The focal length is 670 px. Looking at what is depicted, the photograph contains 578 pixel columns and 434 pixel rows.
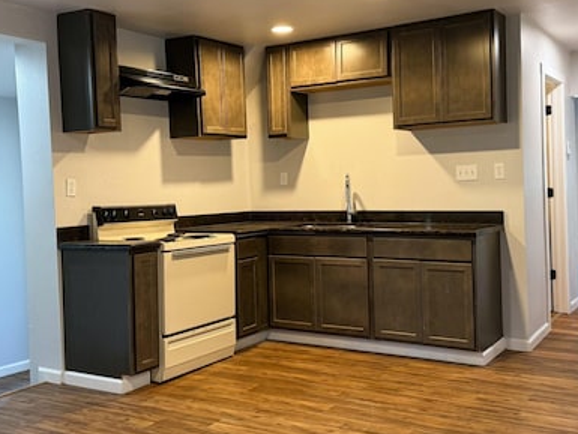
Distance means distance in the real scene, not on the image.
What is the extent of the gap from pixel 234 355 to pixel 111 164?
60.9 inches

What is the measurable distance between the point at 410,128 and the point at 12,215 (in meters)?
3.99

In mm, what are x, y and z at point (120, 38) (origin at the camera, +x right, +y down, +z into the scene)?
(-1130, -1203, 4506)

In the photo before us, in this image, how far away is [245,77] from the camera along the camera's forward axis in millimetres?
5290

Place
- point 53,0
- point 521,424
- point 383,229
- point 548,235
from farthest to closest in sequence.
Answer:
point 548,235
point 383,229
point 53,0
point 521,424

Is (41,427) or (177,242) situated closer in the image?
(41,427)

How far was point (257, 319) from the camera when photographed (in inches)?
193

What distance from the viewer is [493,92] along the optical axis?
4.27m

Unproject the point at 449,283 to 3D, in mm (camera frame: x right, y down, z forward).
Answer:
(1009, 413, 4205)

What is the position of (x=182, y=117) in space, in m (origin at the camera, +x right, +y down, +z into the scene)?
(-0.77, -0.72, 4.87)

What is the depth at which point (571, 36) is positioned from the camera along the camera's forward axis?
5.33m

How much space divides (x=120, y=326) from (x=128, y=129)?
1.42 meters

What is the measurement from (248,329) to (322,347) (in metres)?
0.54

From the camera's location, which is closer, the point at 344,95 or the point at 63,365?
the point at 63,365

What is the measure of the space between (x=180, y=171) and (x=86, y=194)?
0.90m

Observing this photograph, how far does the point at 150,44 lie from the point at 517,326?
10.6 feet

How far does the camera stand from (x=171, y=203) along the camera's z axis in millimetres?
4933

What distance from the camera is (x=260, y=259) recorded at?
4916 mm

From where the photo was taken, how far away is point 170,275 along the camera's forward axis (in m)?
4.06

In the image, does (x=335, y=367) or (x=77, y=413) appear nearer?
(x=77, y=413)

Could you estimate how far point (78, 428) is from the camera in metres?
3.38

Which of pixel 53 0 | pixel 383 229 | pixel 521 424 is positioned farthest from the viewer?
pixel 383 229

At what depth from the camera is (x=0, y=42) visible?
4.07 metres
